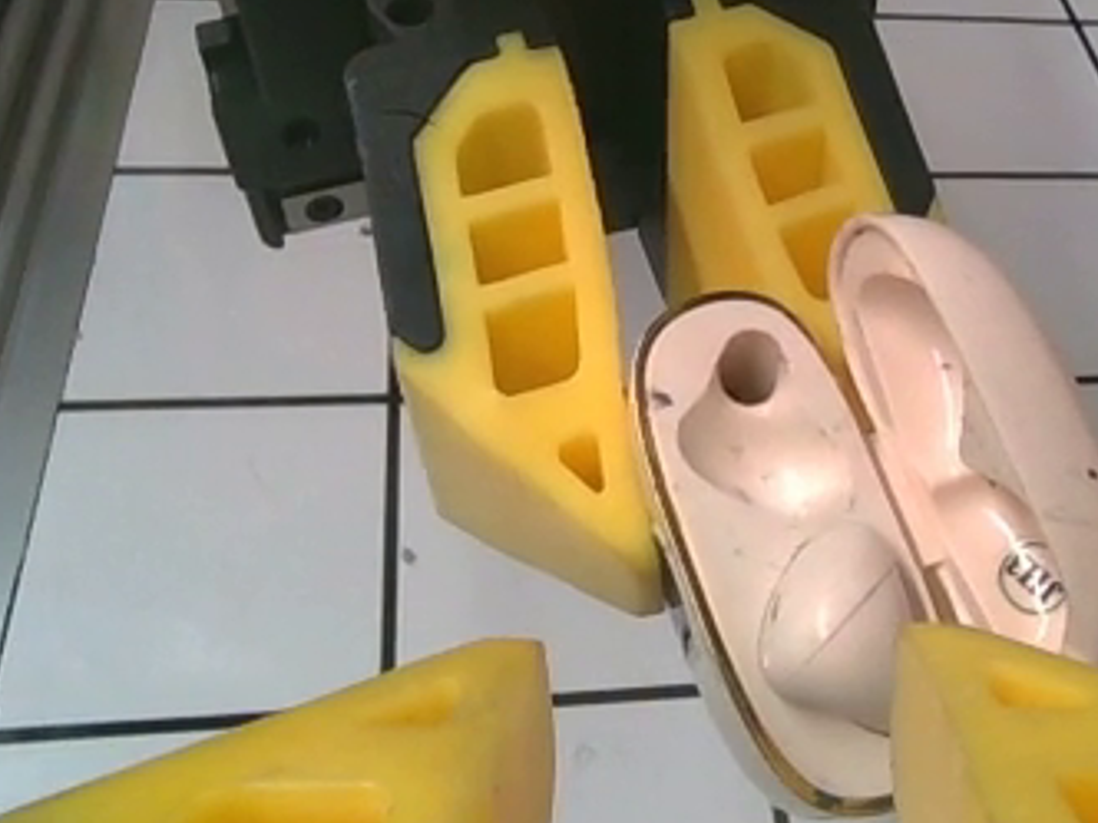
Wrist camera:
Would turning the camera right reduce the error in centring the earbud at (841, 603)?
yes
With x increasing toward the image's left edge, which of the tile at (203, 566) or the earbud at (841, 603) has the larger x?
the tile
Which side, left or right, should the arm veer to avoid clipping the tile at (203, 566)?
right
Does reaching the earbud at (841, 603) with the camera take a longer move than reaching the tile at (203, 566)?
no
